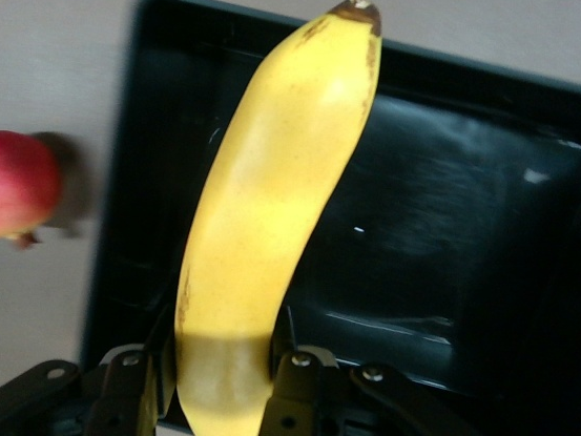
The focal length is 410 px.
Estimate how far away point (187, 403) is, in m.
0.137
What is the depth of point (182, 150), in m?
0.308
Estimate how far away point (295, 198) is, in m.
0.114
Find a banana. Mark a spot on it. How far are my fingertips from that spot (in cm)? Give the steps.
Where the fingertips would meet: pixel (225, 342), depth ≈ 16.4 cm
Banana: pixel (295, 128), depth ≈ 10.9 cm
Forward = object depth - fingertip depth = 10.9 - 16.4 = -5.5 cm
Right of the fingertips ≈ 2.2 cm
Down from the fingertips ≈ -7.8 cm
Total distance = √(forward² + right² + down²) = √((-5.5)² + 2.2² + (-7.8)²) = 9.8 cm
